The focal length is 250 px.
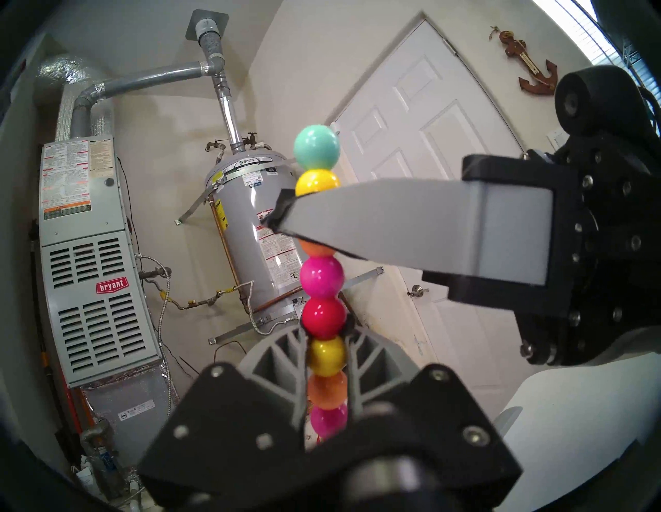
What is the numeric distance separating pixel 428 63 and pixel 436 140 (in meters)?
0.366

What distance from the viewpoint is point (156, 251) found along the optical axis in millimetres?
1593

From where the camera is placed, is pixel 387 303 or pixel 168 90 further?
pixel 168 90

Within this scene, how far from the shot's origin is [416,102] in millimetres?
1143

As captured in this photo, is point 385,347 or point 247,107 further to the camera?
point 247,107

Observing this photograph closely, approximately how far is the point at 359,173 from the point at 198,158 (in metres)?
1.417

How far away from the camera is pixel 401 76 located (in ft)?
3.800

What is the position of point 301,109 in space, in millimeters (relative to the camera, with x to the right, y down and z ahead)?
(-191, -1044, 1731)

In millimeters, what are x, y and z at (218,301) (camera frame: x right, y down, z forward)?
(-762, 324, 1702)

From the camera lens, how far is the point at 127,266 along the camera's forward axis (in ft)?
2.817

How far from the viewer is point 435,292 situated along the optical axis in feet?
4.230

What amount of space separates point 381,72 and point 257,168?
89.0cm

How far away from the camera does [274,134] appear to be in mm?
2047

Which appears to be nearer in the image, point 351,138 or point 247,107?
point 351,138

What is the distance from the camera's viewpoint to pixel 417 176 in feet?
4.056

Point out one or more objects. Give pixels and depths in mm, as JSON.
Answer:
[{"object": "marker", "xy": [322, 276], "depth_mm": 97}]

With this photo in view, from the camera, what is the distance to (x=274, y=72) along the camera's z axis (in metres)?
1.889

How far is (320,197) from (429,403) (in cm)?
6.8
